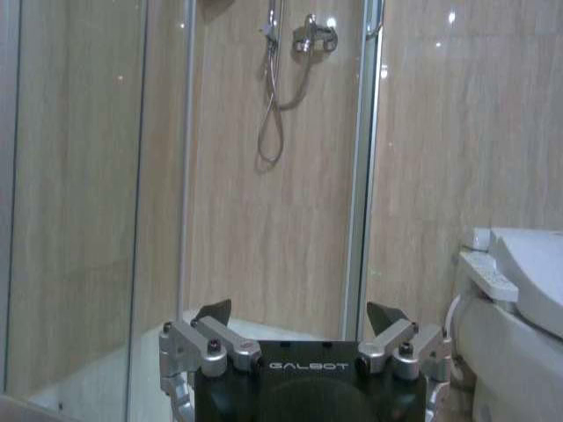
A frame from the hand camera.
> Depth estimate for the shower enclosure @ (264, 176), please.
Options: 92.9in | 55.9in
55.9in
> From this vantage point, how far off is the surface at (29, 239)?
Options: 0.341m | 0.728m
0.728m
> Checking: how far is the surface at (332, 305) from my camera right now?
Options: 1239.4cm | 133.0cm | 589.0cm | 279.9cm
133.0cm
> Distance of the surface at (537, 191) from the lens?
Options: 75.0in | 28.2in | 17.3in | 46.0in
46.0in
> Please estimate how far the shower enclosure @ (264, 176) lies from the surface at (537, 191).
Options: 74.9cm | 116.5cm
116.5cm
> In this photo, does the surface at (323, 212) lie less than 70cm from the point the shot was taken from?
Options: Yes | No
No
